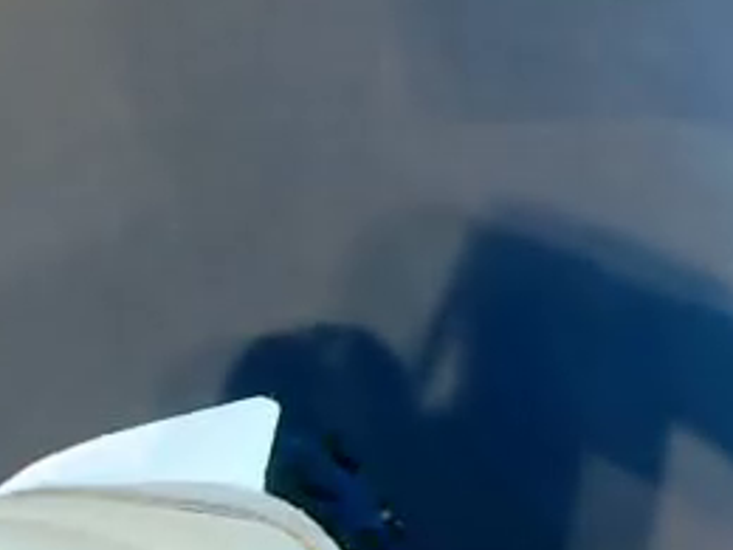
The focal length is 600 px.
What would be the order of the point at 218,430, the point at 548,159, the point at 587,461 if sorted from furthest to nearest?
the point at 548,159
the point at 587,461
the point at 218,430

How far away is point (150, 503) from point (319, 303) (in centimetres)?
14.3

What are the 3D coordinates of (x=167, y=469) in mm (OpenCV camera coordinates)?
(-39, 36, 105)

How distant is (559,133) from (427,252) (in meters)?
0.091

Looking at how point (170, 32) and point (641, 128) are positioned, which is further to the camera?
point (641, 128)

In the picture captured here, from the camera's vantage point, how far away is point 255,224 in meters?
0.224

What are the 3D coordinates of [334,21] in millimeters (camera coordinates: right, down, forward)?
(-16, -117, 254)

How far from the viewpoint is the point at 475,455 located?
0.714 ft

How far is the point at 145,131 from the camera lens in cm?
22.6

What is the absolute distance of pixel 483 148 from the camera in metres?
0.251

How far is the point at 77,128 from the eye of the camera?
0.222 metres

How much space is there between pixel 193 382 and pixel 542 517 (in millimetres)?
147

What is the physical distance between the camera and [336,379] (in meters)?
0.216

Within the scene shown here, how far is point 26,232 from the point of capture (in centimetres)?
20.8

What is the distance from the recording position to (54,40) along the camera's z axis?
22.9 cm

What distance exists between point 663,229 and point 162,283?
0.224 m

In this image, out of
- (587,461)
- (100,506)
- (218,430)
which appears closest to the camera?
(100,506)

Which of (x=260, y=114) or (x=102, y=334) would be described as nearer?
(x=102, y=334)

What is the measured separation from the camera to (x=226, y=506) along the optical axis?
0.087m

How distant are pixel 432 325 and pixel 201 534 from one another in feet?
0.526

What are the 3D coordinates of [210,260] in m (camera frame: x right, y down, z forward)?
(-0.058, -0.007, 0.218)

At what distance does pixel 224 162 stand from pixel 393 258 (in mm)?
77

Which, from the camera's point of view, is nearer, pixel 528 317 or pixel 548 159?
pixel 528 317
